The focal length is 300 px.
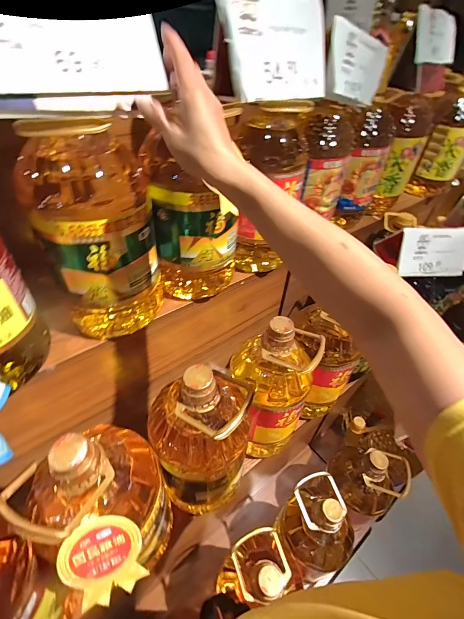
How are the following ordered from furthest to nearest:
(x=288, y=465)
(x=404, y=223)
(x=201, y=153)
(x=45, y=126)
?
(x=288, y=465) → (x=404, y=223) → (x=45, y=126) → (x=201, y=153)

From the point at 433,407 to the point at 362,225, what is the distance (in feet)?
2.794

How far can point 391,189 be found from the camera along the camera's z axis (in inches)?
34.54

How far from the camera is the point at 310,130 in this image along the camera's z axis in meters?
0.616

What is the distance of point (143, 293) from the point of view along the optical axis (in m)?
0.512

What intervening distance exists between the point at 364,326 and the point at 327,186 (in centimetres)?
48.5

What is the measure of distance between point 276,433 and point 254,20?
0.681 m

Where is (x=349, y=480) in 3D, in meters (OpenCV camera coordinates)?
(0.285, 0.415, 0.734)

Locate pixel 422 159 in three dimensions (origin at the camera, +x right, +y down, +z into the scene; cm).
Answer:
(65.2, -51.6, 103.9)

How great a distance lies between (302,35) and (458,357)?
0.561m

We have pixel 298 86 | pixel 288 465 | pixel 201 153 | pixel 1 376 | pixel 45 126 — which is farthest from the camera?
pixel 288 465

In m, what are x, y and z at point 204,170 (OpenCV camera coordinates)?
(-0.027, -0.137, 0.300)

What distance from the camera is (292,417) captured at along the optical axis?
1.870 feet

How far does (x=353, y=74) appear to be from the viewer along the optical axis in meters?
0.593

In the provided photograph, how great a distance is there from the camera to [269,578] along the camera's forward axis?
1.721 feet

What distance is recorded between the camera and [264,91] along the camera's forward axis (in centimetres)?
46.8

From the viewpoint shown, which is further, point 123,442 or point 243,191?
point 123,442

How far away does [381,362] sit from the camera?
292 millimetres

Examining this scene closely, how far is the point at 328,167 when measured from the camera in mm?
640

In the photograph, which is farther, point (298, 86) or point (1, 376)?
point (298, 86)

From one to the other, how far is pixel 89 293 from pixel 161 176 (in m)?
0.206

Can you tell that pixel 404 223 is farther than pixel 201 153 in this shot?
Yes

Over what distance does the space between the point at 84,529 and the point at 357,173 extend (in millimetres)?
869
